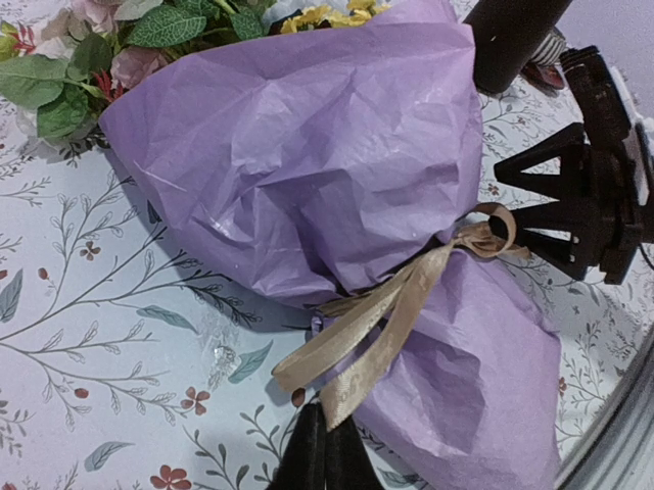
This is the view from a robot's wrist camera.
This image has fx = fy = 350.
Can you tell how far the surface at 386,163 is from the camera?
12.3 cm

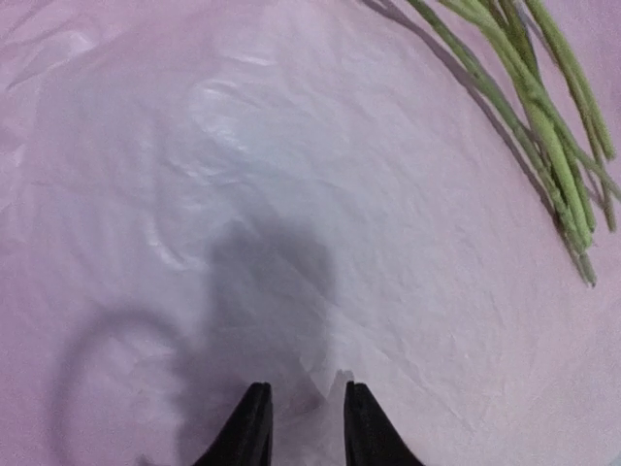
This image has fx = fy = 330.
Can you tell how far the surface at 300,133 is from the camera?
10.2 cm

